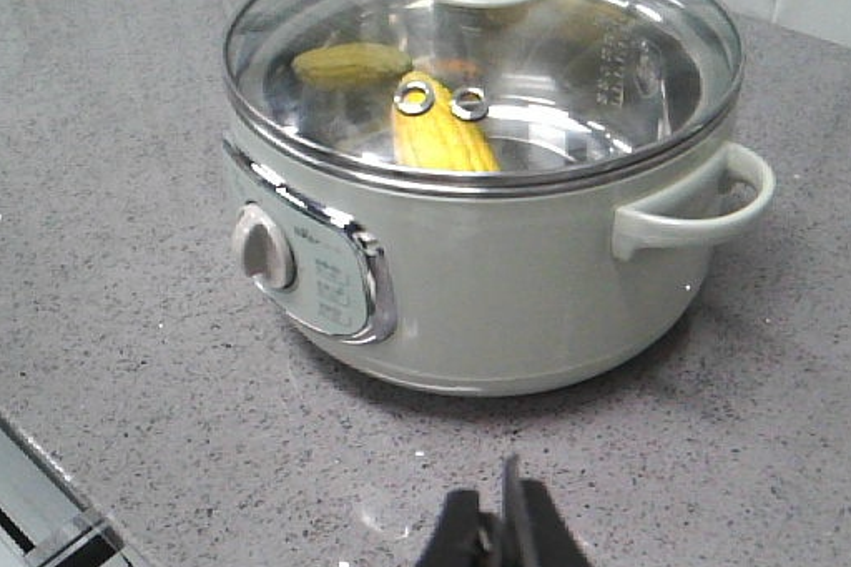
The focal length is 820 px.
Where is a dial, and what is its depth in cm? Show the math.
Position in the image: (265, 248)
Edge pixels: (236, 225), (294, 282)
Size in pixels = √((294 - 236)² + (282 - 225)²) = 81 px
True size ≈ 3.4 cm
Depth = focal length · true size / size in pixels = 820 · 3.4 / 81 = 34.4 cm
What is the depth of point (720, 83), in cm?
35.5
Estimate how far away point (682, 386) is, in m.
0.41
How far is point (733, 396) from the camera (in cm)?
41.0
